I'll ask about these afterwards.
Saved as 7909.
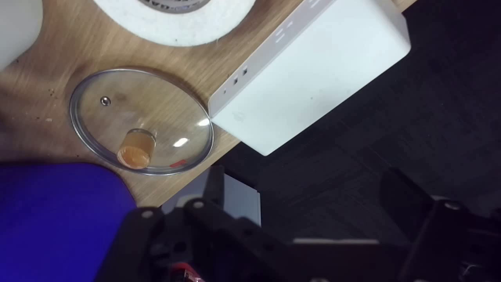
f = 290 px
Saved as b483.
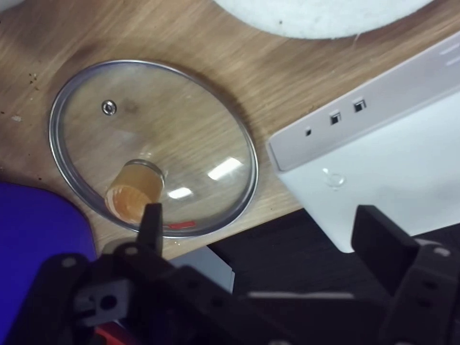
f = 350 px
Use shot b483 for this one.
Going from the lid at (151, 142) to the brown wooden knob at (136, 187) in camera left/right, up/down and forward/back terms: 0.005 m left, 0.034 m down and 0.039 m back.
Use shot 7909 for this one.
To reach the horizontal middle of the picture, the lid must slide right.
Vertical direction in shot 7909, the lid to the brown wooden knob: down.
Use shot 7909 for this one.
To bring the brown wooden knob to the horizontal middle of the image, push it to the right.
